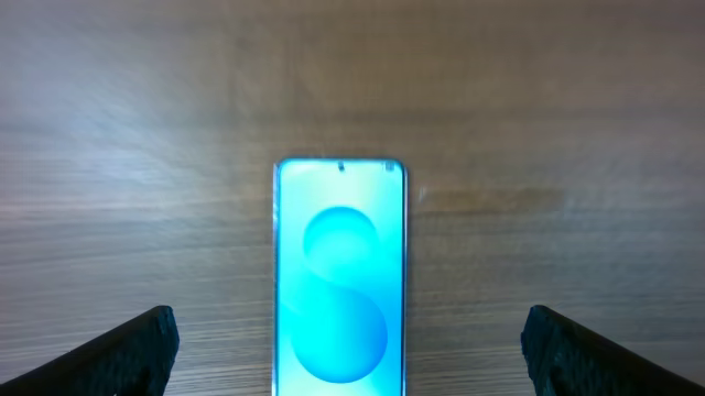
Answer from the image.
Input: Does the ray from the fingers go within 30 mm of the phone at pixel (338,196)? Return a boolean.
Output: true
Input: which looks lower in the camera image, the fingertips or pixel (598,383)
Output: pixel (598,383)
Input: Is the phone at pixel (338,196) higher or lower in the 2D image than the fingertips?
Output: higher
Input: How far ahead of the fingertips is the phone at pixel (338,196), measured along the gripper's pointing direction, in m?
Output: 0.11 m
